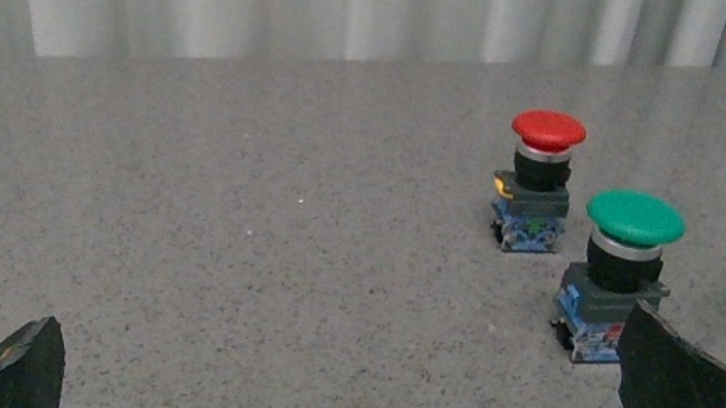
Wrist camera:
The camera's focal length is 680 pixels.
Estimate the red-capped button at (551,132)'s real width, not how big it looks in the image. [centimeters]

Probably around 3.5 cm.

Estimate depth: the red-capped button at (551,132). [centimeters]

Maybe 35.4 cm.

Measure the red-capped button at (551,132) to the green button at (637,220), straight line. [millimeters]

Close to 87 mm.

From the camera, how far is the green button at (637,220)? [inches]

Looks like 11.0 in.

